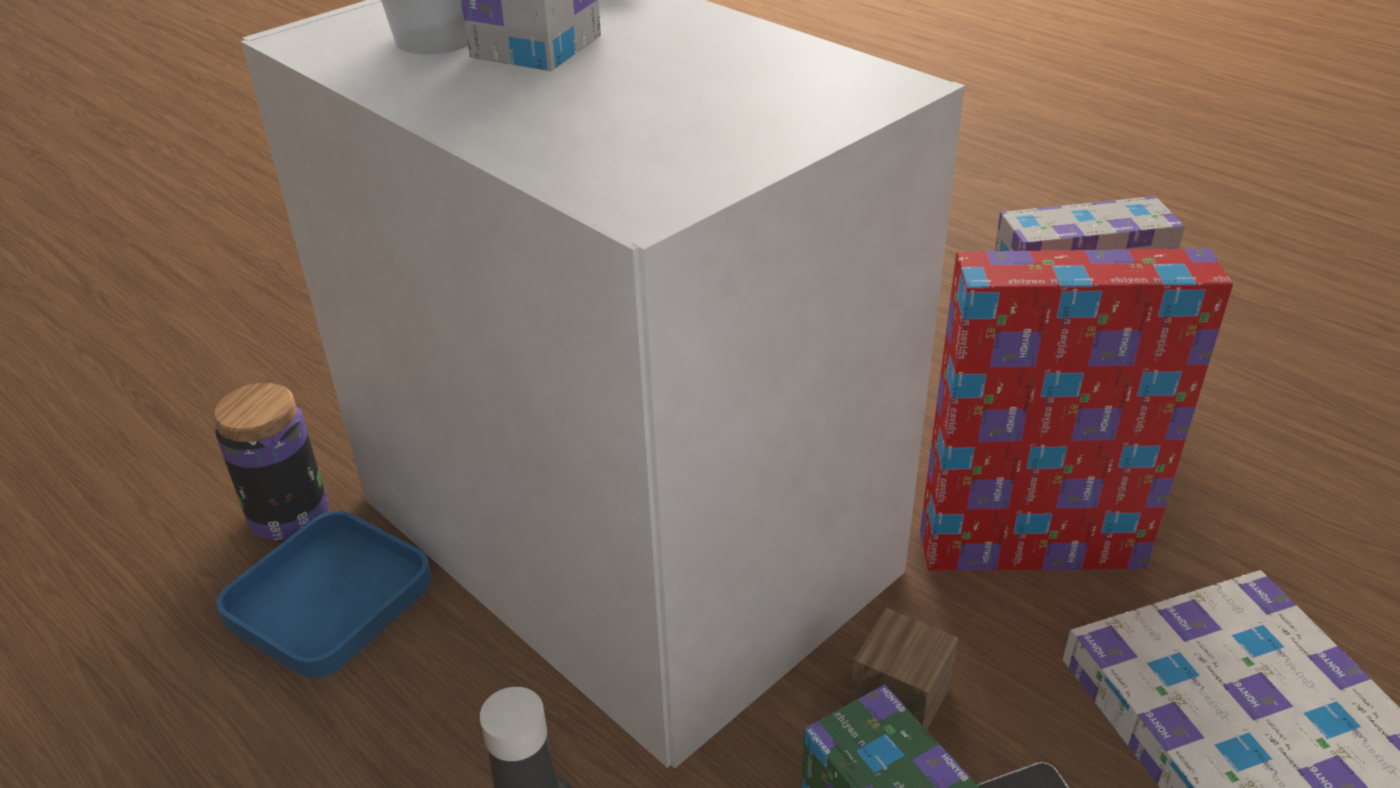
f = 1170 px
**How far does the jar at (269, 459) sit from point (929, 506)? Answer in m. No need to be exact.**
about 0.57 m

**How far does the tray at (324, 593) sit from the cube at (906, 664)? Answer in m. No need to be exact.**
about 0.50 m

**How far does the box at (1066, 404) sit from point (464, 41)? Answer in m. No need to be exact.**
about 0.53 m

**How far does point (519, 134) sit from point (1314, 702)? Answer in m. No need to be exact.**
about 0.70 m

